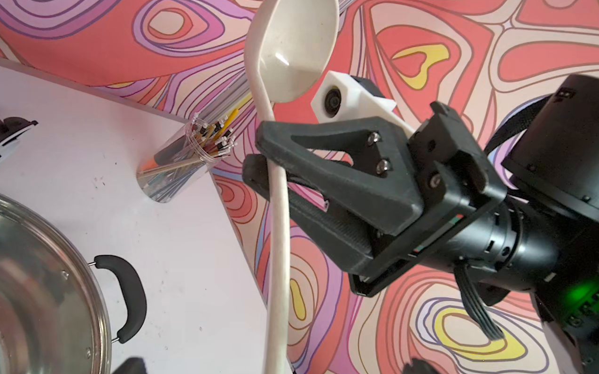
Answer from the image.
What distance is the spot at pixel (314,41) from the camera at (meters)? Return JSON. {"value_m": 0.246}
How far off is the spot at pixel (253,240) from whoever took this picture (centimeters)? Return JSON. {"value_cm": 81.7}
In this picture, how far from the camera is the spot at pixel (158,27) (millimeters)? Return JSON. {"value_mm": 587}
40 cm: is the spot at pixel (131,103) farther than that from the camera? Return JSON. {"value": true}
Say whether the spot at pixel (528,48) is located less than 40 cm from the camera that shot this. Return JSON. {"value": false}
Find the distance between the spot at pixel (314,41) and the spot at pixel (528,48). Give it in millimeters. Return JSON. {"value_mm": 562}
